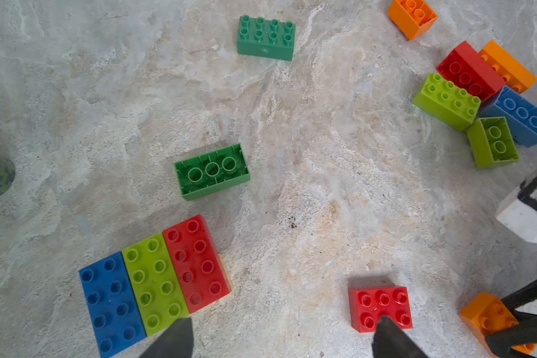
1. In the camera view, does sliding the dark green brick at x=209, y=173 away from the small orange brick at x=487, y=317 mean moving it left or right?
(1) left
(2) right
(1) left
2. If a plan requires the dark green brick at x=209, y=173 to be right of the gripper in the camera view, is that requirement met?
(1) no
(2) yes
(1) no
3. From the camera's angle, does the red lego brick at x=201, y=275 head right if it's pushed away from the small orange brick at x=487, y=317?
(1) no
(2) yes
(1) no
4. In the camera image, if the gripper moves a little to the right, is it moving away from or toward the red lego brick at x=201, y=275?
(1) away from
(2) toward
(1) away from
